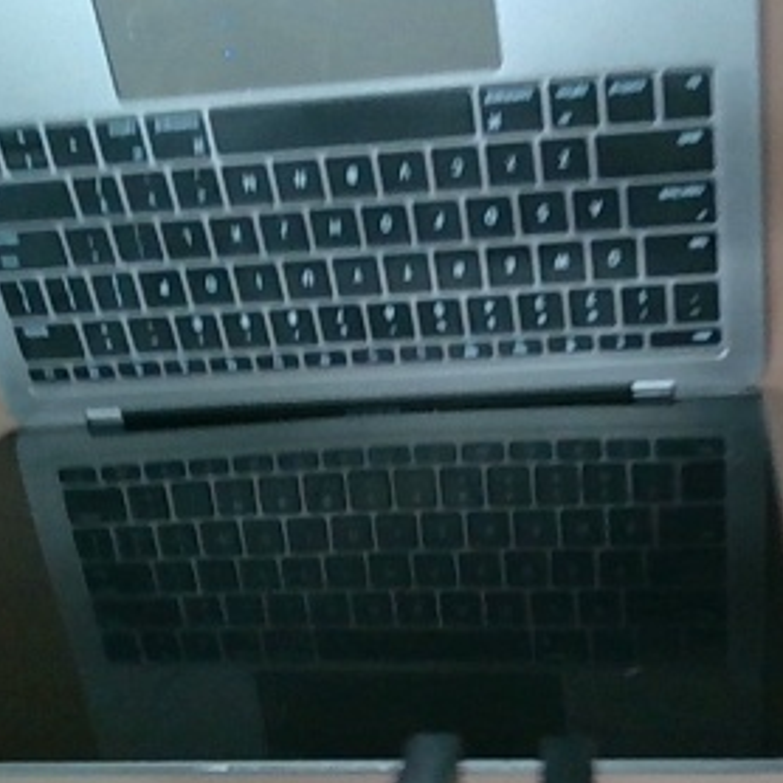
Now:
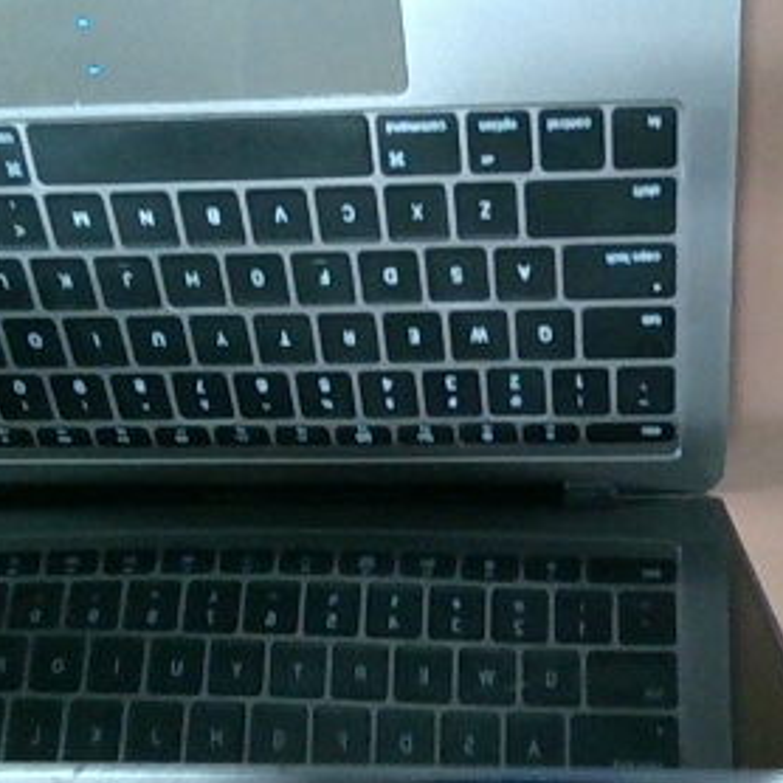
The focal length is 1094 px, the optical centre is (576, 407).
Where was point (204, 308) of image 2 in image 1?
[344, 251]
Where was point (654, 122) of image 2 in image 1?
[694, 82]
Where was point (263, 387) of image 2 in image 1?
[390, 314]
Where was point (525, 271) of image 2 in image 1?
[596, 208]
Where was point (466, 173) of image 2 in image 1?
[548, 131]
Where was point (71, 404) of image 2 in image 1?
[238, 336]
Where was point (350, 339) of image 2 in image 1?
[459, 271]
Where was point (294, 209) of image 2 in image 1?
[415, 167]
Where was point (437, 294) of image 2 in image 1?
[528, 230]
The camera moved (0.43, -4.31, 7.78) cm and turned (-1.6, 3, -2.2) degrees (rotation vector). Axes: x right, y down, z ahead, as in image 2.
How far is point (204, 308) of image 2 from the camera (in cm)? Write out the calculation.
Match in image 1: (344, 251)
Lens distortion: small
With the camera's turn undone = (344, 251) rotated by (1.6, -3, 2.2) degrees = (289, 207)
Disparity in y = 207 - 308 = -101 px
Pixels from centre = 207 - 407 = -200 px
Depth = (focal length · move down - pixels from centre · move ahead) / disparity = (1094 · (-4.31) - (-200) · 7.78) / (-101) = (-4715.14 - (-1556)) / (-101) = -3159.14 / (-101) = 31.3 cm
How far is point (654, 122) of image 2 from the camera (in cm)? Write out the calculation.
Match in image 1: (694, 82)
Lens distortion: small
With the camera's turn undone = (694, 82) rotated by (1.6, -3, 2.2) degrees = (650, 54)
Disparity in y = 54 - 122 = -68 px
Pixels from centre = 54 - 407 = -353 px
Depth = (focal length · move down - pixels from centre · move ahead) / disparity = (1094 · (-4.31) - (-353) · 7.78) / (-68) = (-4715.14 - (-2746.34)) / (-68) = -1968.8 / (-68) = 29.0 cm
